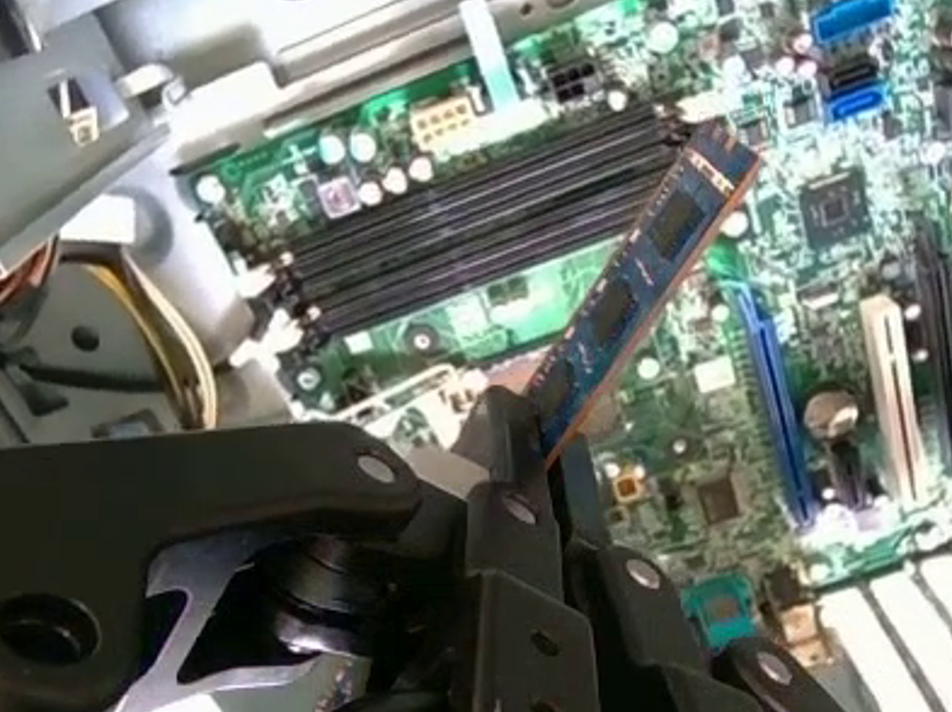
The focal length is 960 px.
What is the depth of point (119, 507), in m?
0.08
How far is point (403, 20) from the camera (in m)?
0.30
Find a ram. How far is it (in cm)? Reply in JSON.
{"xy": [645, 291], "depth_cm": 13.8}
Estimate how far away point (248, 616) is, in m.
0.11
